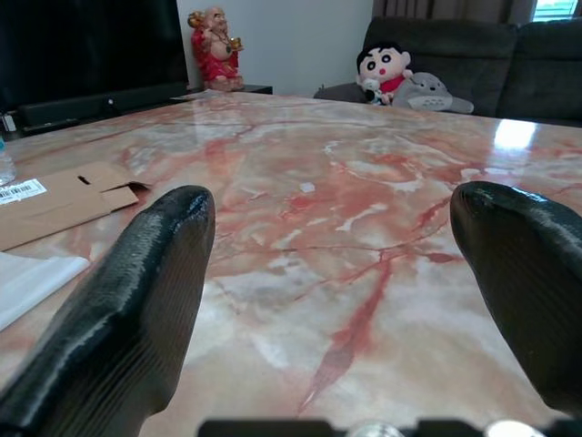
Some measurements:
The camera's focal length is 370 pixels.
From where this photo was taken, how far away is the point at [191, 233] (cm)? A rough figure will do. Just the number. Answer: 8
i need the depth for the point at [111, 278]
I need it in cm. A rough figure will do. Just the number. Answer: 6
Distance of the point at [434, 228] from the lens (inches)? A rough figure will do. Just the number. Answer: 13
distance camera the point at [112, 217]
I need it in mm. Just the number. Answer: 375
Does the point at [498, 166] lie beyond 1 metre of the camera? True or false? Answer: False.
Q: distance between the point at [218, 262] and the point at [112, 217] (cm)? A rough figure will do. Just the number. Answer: 15
